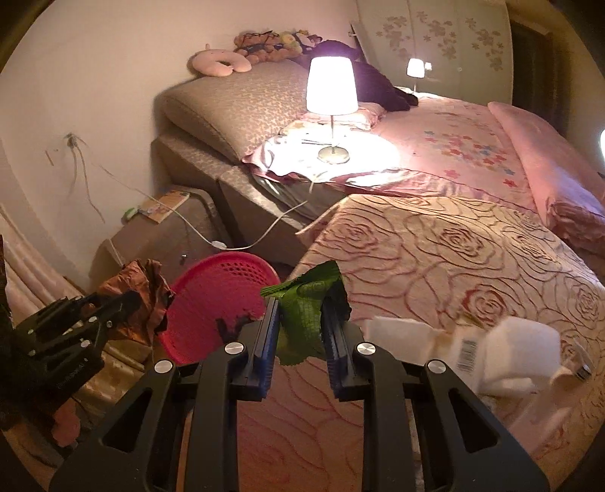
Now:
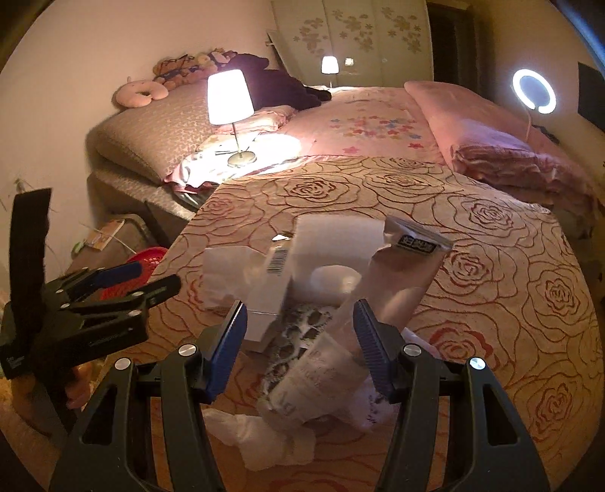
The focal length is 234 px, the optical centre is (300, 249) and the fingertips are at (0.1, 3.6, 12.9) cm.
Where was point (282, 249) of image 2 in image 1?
[469, 340]
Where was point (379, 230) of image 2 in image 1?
[556, 344]
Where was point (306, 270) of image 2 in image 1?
[499, 377]
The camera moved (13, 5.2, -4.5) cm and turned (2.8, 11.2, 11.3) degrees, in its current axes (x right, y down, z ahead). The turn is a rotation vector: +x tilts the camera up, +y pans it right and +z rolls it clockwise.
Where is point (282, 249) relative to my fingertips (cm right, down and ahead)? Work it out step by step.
Match in image 1: (469, 340)
Lens distortion: too large to triangulate
Depth: about 19.9 cm
Right of the camera = (x - centre x) * depth / focal length = (282 - 300) * 19.9 / 234 = -1.5 cm
Down from the camera = (y - centre y) * depth / focal length = (249 - 249) * 19.9 / 234 = 0.0 cm
From the fingertips = (right, down, depth) - fingertips = (-1.5, 0.0, 19.9) - (0.1, 3.6, 12.9) = (-1.6, -3.6, 7.0) cm
Would closing now pinch that exact spot? no
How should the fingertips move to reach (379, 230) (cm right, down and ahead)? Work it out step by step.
Match in image 1: (556, 344)
Lens distortion: too large to triangulate
Depth: about 16.1 cm
Right of the camera: about 5.7 cm
Down from the camera: about -1.3 cm
From the fingertips = (right, down, depth) - fingertips = (5.7, -1.3, 16.1) - (0.1, 3.6, 12.9) = (5.6, -4.9, 3.2) cm
Would closing now pinch that exact spot? no
